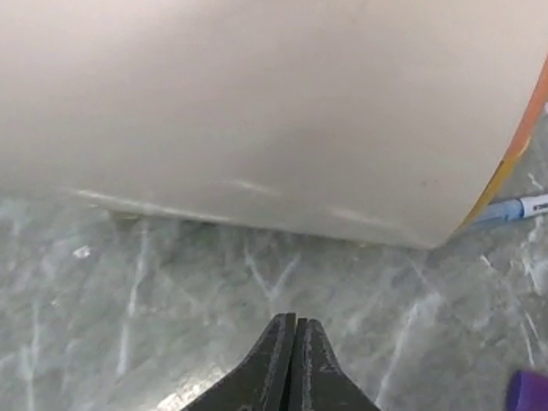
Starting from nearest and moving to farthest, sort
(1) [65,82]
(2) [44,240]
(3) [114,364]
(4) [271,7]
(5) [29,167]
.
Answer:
(4) [271,7], (1) [65,82], (5) [29,167], (3) [114,364], (2) [44,240]

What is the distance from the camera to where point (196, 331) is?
316 mm

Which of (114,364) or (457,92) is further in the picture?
(114,364)

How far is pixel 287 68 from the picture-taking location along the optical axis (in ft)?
0.453

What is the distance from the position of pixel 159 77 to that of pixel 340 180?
5.4 cm

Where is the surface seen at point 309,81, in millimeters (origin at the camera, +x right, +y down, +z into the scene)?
(8, -28, 140)

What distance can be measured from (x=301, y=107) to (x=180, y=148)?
35 mm

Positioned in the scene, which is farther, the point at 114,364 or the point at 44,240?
the point at 44,240

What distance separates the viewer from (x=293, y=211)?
18.4 cm

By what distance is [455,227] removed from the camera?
183 mm

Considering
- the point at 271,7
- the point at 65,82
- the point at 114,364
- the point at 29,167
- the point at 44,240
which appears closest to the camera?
the point at 271,7

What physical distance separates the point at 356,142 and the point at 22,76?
8.0 centimetres

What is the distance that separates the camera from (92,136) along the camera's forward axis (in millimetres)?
161

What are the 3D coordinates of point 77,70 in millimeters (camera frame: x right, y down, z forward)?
(-44, -30, 144)

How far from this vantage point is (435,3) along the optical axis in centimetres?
12.5

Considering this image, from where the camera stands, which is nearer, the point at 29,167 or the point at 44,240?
the point at 29,167

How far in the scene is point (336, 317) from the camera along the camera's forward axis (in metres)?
0.319

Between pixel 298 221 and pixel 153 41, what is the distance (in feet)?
0.246

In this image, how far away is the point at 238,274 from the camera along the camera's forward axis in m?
0.326

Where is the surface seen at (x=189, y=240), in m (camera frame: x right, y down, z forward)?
(-0.044, 0.019, 0.332)

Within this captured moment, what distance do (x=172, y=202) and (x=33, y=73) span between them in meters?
0.053

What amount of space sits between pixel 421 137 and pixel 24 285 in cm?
24.4

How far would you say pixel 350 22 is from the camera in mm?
128
